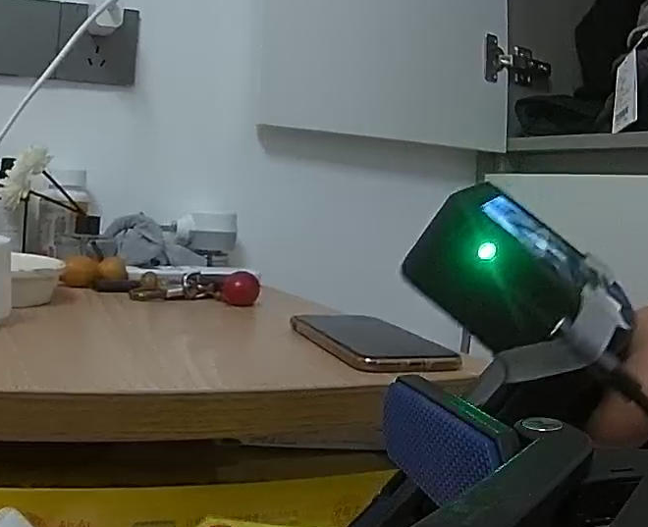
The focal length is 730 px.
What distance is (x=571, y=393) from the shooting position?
21.1cm

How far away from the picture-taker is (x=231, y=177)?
0.804 meters

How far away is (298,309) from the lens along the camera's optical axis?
62.4cm

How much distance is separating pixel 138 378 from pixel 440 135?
0.636 metres

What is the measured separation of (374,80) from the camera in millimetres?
850

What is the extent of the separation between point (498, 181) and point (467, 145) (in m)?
0.063

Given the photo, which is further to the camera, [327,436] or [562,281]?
[327,436]

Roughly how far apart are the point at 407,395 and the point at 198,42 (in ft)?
2.315

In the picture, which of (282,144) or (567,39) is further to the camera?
(567,39)

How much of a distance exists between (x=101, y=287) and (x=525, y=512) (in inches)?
22.48

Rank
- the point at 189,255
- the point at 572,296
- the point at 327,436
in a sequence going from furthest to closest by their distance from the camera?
the point at 189,255
the point at 327,436
the point at 572,296

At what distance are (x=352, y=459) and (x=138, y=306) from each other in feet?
0.708

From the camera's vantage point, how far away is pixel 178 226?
29.56 inches

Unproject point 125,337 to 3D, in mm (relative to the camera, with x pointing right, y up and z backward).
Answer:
(-122, -47, -440)

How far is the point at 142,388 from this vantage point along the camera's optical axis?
33.2 centimetres

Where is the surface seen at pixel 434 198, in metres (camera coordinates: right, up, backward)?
(0.143, 0.080, -0.934)

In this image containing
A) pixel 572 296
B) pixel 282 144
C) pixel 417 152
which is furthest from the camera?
pixel 417 152

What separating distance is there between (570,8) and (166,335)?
81.0 centimetres

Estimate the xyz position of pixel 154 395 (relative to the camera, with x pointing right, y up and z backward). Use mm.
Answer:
(-76, -62, -327)

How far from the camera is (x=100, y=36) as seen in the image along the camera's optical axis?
0.715m

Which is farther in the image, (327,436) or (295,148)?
(295,148)

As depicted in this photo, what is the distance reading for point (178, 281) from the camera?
0.633 meters

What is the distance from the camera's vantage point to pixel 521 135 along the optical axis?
0.923 metres
